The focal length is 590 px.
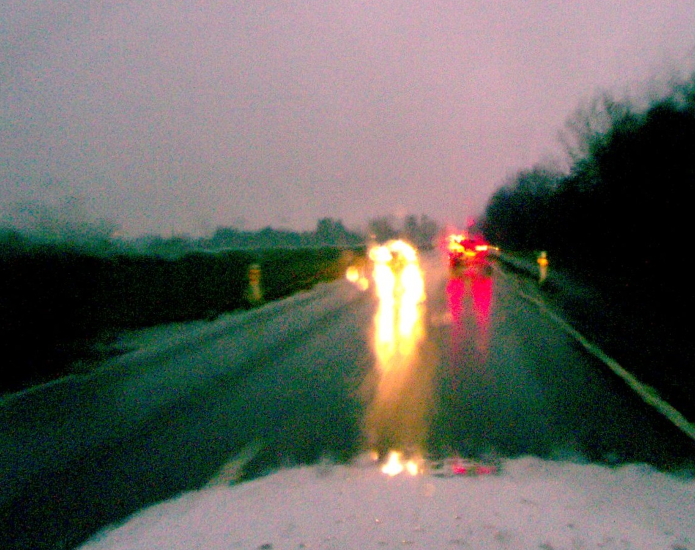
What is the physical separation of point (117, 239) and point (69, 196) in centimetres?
143

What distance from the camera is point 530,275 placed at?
63.7 feet

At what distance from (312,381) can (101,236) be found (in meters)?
10.8

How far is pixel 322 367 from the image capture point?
7.30m

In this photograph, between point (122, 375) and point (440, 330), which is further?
point (440, 330)

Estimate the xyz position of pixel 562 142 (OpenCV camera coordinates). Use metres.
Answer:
(15.09, -9.08, 39.09)

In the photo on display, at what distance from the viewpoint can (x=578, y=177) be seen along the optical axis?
3135cm

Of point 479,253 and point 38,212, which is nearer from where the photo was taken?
point 38,212

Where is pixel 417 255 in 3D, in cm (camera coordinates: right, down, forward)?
(459, -125, 3724)

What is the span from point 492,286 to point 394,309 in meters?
11.7

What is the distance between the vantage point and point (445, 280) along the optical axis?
2427 centimetres

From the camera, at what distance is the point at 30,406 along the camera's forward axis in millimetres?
6824

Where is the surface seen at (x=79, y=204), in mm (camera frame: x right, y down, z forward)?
(-6320, -1746, 15728)

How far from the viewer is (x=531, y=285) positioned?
1904 centimetres

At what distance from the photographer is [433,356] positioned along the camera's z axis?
7.72 m

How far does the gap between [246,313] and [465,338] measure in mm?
6751

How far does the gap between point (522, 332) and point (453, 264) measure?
15.1 metres

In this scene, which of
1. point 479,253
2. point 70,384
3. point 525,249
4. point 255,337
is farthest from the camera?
point 479,253

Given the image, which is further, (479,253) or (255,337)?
(479,253)

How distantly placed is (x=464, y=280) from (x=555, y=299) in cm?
545

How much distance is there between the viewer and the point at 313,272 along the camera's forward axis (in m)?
28.6

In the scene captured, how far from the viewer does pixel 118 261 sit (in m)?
16.3

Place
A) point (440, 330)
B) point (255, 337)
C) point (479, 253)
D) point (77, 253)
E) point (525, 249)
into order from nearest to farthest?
point (440, 330) < point (77, 253) < point (255, 337) < point (525, 249) < point (479, 253)
